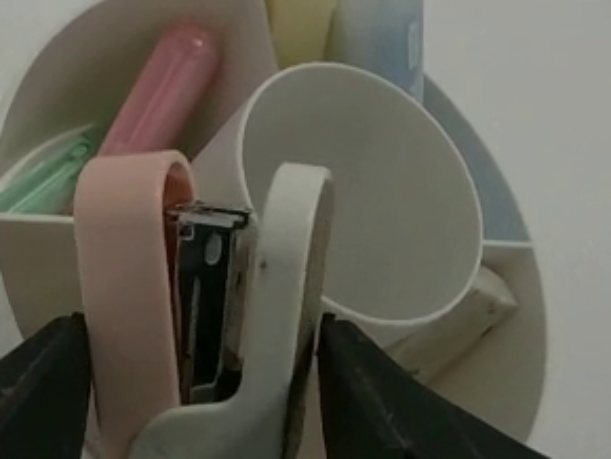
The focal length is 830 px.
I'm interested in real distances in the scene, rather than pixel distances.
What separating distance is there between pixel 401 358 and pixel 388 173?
0.06 meters

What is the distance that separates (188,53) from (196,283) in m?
0.10

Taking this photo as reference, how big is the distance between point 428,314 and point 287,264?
0.06m

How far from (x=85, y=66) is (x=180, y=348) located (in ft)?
0.30

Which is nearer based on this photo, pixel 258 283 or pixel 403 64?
pixel 258 283

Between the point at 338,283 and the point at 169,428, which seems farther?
the point at 338,283

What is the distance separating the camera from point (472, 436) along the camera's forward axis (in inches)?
3.66

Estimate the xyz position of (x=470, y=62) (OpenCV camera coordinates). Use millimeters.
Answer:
(81, -83, 417)

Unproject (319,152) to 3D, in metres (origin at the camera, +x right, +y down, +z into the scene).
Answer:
(0.003, -0.018, 0.195)

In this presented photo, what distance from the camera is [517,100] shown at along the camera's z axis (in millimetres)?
421

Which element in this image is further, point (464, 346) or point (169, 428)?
point (464, 346)

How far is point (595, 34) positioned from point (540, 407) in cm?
33.7

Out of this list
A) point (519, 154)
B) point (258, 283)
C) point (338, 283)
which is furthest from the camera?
point (519, 154)

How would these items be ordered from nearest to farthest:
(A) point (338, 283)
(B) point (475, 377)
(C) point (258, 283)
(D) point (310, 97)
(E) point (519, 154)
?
(C) point (258, 283), (D) point (310, 97), (A) point (338, 283), (B) point (475, 377), (E) point (519, 154)

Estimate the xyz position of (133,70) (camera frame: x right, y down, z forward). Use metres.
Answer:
(-0.045, -0.042, 0.214)

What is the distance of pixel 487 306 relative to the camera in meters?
0.23

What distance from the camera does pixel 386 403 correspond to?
0.10 metres

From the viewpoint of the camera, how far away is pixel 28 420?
10.5cm

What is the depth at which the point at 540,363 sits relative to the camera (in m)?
0.22

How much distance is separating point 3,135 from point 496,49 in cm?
31.9

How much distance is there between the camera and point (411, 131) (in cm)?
19.4

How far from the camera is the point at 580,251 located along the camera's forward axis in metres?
0.40

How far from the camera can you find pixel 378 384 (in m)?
0.11
